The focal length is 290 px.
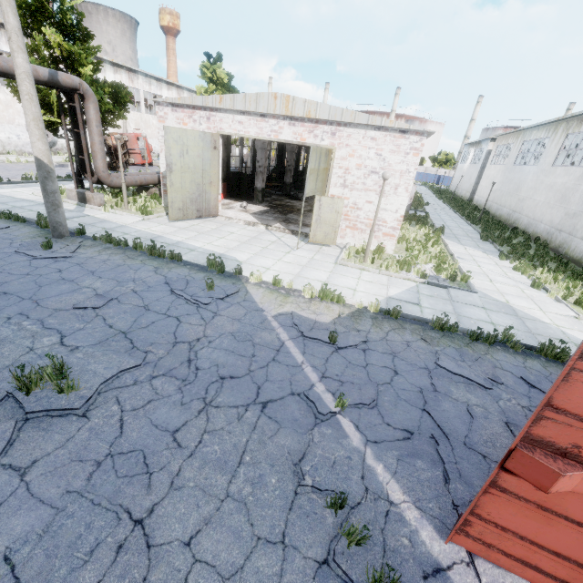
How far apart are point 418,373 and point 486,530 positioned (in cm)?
310

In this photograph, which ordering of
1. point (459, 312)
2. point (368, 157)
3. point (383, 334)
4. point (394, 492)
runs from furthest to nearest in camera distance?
point (368, 157) > point (459, 312) > point (383, 334) > point (394, 492)

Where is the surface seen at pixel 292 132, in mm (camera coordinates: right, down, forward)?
(60, -6957, 12758)

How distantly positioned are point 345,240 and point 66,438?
12.2 metres

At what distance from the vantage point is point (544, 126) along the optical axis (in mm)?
23672

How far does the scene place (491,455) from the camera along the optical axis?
174 inches

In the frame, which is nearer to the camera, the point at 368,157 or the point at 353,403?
the point at 353,403

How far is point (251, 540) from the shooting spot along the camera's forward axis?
3.13 meters

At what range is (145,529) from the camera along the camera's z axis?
3100mm

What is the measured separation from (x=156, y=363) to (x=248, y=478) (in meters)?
2.71

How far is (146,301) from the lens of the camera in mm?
7184

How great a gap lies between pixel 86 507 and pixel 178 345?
9.60 feet

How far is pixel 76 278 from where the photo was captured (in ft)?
25.5

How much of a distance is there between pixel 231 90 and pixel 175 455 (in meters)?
29.2

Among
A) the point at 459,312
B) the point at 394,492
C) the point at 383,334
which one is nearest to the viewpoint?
the point at 394,492

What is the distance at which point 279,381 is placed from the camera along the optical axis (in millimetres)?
5297

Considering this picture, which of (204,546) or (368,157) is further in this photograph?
(368,157)

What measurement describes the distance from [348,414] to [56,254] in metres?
9.62

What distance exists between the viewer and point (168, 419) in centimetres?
432

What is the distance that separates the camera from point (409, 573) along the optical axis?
3.02 m

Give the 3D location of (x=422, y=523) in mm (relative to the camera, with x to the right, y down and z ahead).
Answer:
(1546, 2742, 3447)

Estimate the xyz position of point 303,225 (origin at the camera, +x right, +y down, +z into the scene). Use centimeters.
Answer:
(67, -361, 1594)

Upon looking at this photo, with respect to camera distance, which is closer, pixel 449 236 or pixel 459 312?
pixel 459 312
